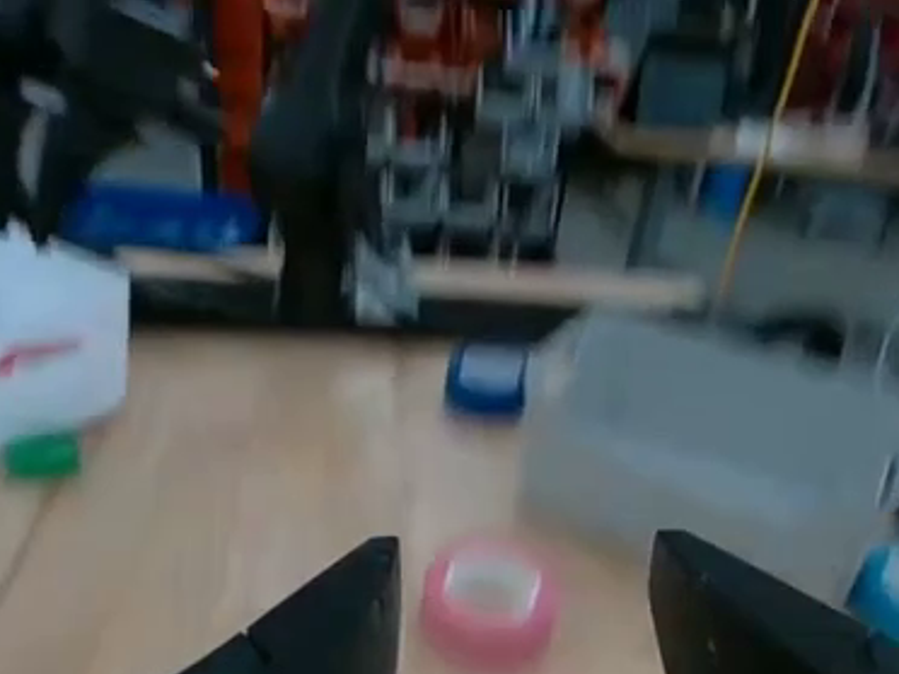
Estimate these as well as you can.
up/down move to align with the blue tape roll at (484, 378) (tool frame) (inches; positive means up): -4
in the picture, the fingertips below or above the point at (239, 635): above
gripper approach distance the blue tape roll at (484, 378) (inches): 16
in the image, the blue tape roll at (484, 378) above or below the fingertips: above
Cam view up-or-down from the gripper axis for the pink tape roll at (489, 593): down
